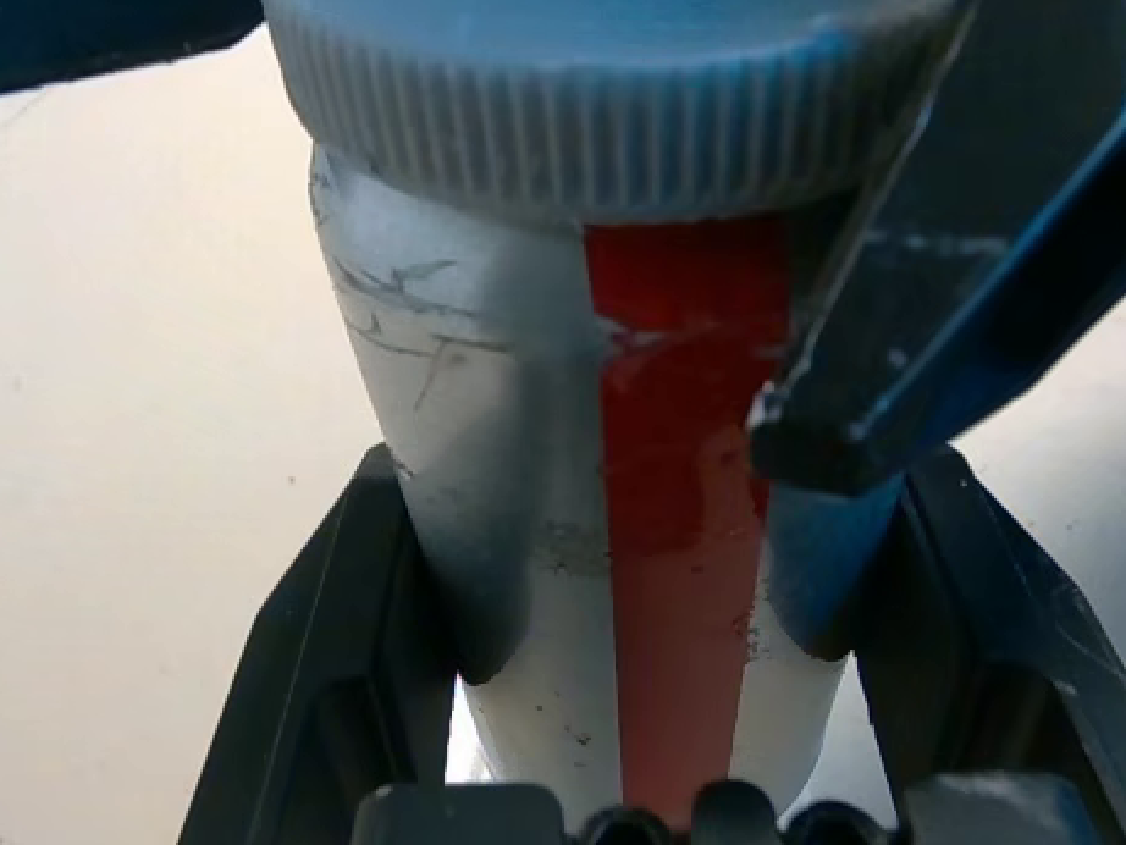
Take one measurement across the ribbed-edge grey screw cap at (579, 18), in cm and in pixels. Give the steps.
True span ≈ 4.0 cm
Endpoints: (267, 18), (941, 18)
Apparent span = 941 − 267 = 674 px
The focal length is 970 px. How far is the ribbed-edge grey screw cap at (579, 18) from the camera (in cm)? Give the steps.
Distance = focal length × true span ÷ apparent span = 970 × 4.0 ÷ 674 = 5.8 cm
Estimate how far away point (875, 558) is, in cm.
9.5
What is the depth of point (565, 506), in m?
0.074
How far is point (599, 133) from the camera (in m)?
0.052
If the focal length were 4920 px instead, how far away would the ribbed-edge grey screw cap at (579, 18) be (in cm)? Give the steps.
Distance = focal length × true span ÷ apparent span = 4920 × 4.0 ÷ 674 = 29.2 cm
